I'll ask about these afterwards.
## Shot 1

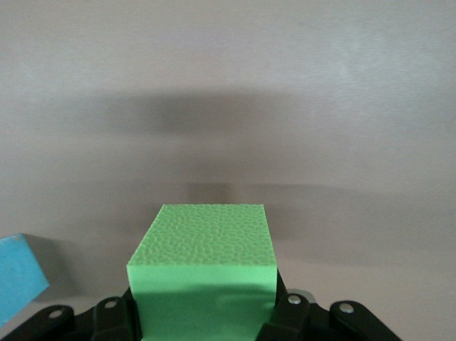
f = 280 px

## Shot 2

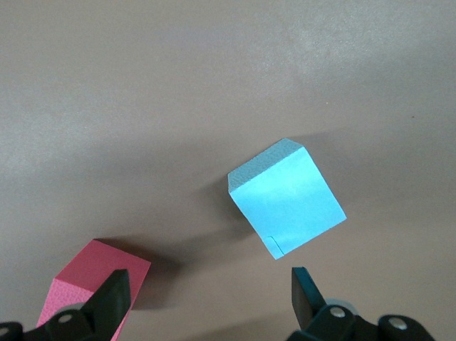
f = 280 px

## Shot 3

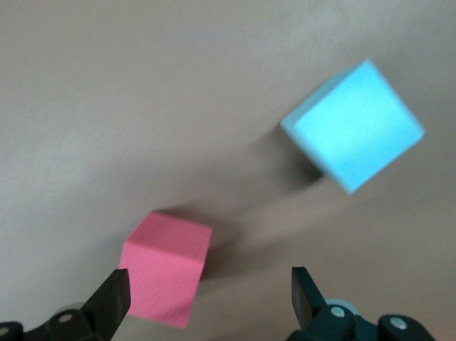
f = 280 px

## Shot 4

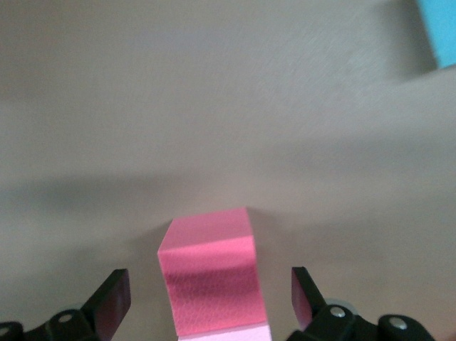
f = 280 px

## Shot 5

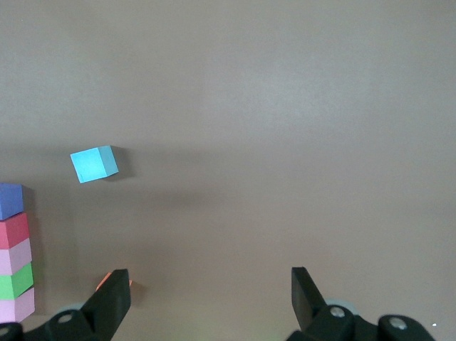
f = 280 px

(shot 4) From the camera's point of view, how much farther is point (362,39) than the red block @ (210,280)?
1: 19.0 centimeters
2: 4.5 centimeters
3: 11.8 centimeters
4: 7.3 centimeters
2
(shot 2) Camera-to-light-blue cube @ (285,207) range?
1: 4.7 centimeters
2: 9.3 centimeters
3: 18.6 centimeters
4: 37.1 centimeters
3
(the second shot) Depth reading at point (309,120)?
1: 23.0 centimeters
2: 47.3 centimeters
1
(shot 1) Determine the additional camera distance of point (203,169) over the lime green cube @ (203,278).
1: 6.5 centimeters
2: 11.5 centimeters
2
